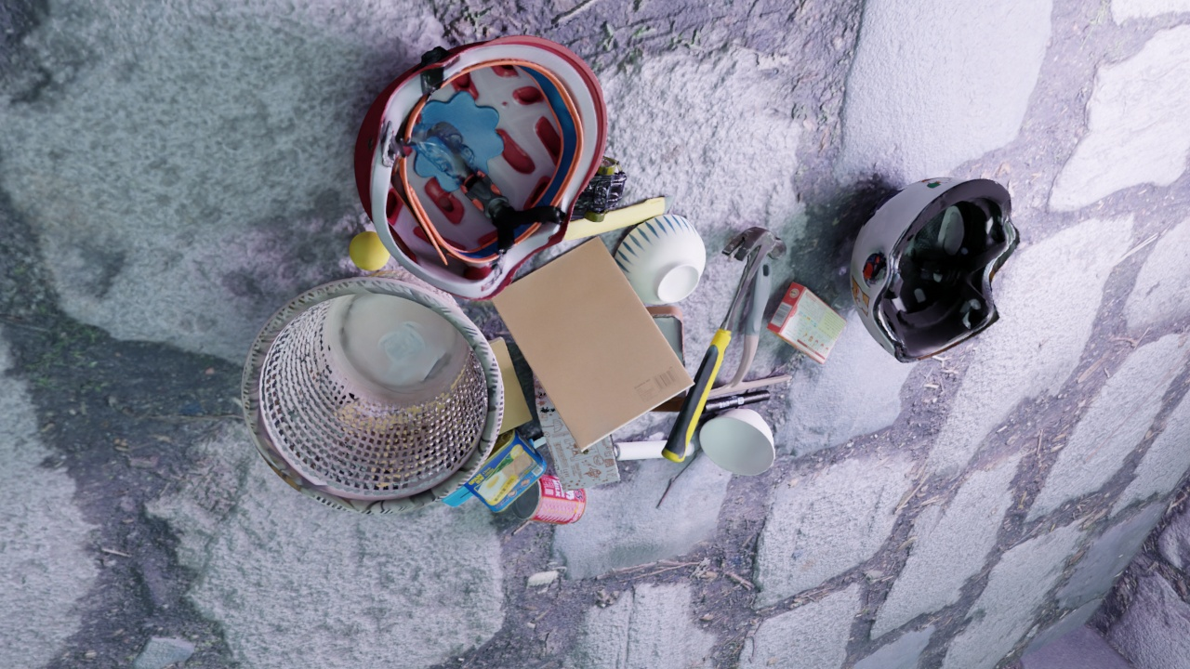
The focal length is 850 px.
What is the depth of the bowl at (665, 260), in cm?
103.8
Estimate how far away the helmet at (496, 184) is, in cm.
79.1
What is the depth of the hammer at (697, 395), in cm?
110.5
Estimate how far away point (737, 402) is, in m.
1.298
